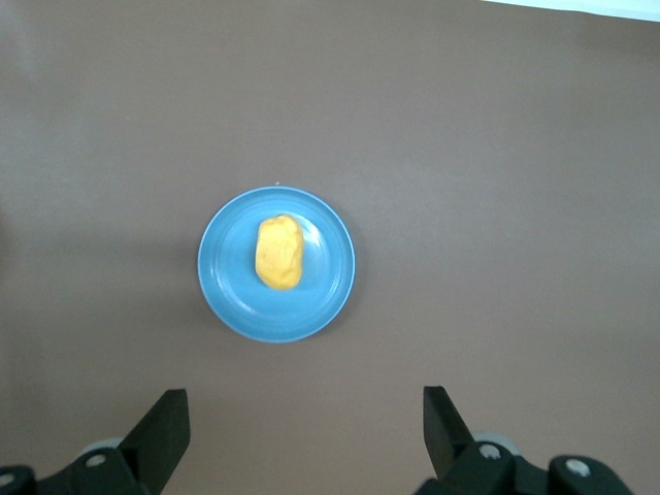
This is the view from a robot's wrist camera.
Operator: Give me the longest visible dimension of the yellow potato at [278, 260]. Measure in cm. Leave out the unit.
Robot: 8.9
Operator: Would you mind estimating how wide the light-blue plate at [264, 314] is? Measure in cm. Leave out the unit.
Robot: 19.6
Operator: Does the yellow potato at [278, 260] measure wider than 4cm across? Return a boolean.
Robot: true
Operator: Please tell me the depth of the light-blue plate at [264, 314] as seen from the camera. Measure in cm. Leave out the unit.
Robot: 51.9
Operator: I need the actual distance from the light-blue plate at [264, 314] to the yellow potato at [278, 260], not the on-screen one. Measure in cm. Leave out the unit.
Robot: 9.2
